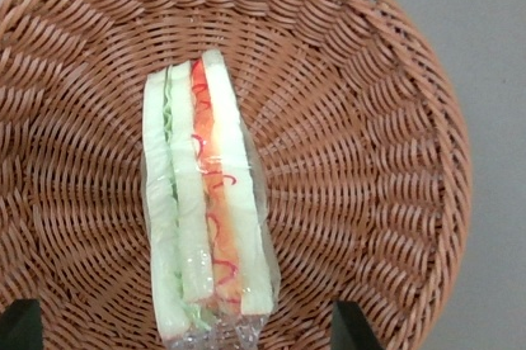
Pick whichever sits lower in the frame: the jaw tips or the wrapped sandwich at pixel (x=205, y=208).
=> The jaw tips
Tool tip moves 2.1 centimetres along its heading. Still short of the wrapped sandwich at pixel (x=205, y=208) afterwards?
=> Yes
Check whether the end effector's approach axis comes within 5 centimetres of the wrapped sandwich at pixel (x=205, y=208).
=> Yes
